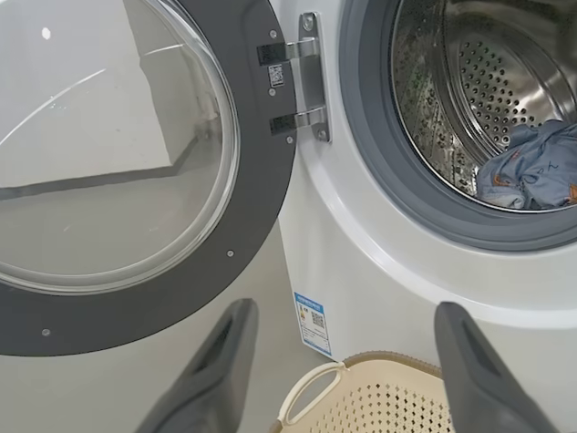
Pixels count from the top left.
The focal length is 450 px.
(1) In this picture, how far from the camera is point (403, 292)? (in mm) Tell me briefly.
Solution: From where the picture was taken, point (403, 292) is about 515 mm away.
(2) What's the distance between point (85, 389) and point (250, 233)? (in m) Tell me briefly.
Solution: The segment joining point (85, 389) and point (250, 233) has a length of 0.453 m.
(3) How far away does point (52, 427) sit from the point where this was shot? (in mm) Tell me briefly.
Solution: Point (52, 427) appears at a camera distance of 676 mm.
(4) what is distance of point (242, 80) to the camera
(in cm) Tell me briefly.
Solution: Point (242, 80) sits 44.6 cm from the camera.
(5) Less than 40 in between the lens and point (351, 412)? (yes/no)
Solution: yes
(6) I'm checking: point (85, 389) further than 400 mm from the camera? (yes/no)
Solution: yes
